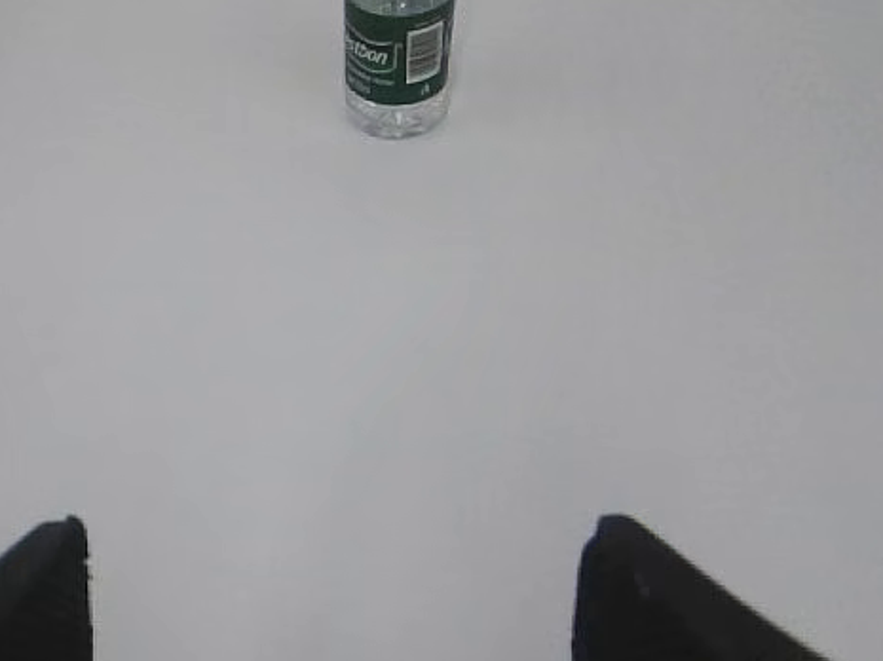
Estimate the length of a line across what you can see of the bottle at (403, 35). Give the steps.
Physical size ≈ 5.6 cm
Opposite edges: (344, 35), (452, 35)
Size in pixels = 452 - 344 = 108 px
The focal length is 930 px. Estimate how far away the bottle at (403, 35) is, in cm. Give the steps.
Distance from the camera = focal length * physical size / size in pixels = 930 * 5.6 / 108 = 48.2 cm
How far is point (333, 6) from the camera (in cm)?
60.6
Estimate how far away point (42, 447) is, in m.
0.41
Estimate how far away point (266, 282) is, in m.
0.46
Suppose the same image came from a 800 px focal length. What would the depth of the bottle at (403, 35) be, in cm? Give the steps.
Distance from the camera = focal length * physical size / size in pixels = 800 * 5.6 / 108 = 41.5 cm
